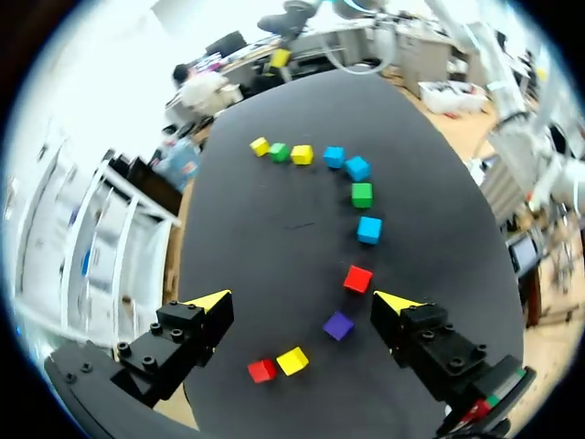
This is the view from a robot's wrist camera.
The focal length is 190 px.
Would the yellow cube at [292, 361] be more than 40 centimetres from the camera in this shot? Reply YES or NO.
NO.
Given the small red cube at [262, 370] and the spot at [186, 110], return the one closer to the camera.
The small red cube at [262, 370].
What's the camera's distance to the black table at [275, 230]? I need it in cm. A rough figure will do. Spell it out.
Thirty-five centimetres.
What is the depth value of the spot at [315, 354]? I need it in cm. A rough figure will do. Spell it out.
Twenty-four centimetres.
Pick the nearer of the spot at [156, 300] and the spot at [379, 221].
The spot at [379, 221].
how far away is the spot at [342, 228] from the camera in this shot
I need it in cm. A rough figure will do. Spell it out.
Thirty-one centimetres.
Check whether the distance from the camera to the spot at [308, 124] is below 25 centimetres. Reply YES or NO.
NO.
